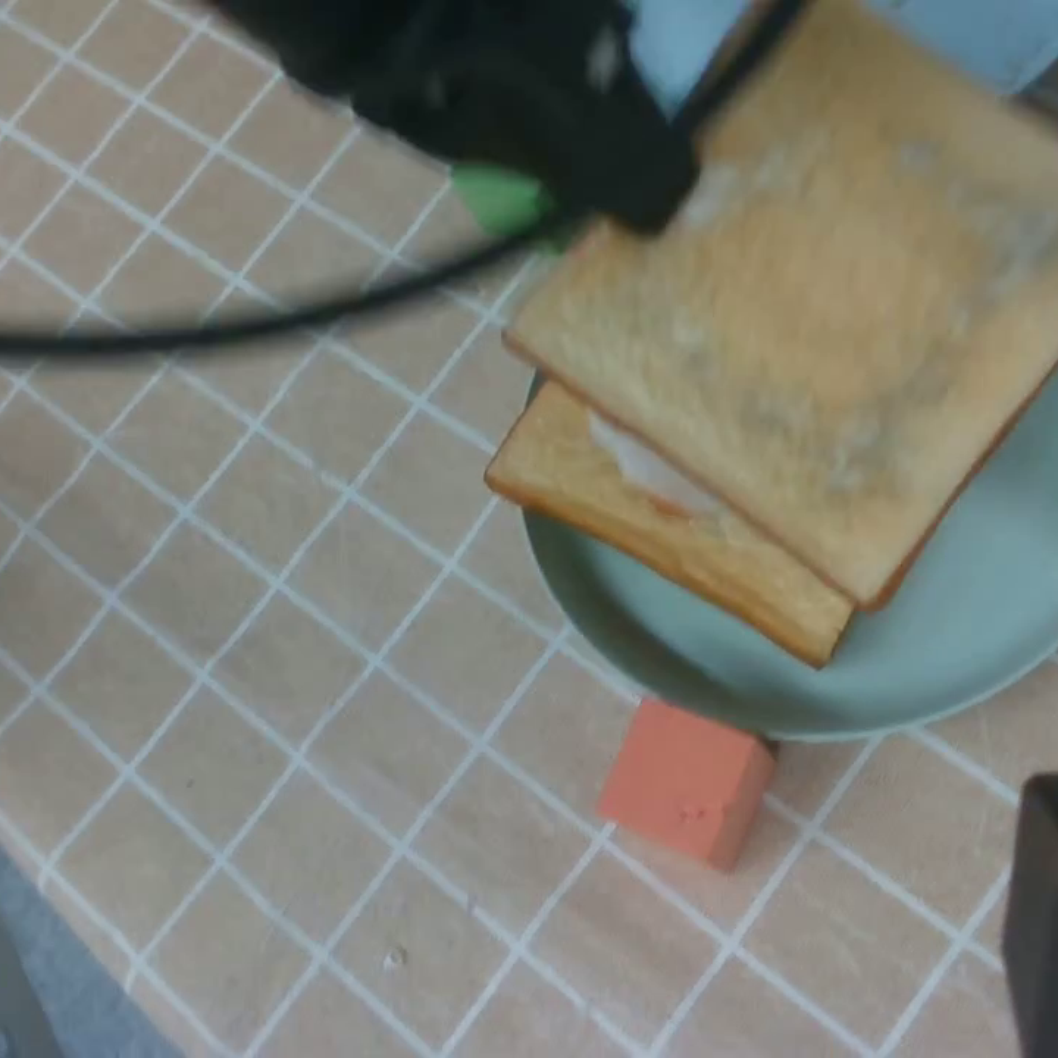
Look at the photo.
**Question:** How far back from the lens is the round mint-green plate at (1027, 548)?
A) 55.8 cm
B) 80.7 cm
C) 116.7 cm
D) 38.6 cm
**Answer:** D

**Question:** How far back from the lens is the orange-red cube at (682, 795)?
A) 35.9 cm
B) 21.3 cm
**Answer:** A

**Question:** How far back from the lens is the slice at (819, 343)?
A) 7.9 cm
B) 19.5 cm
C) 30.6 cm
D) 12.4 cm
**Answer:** C

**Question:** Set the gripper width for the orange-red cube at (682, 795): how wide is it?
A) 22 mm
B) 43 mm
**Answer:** B

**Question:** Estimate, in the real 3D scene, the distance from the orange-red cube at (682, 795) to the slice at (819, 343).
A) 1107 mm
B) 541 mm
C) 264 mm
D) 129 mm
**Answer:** D

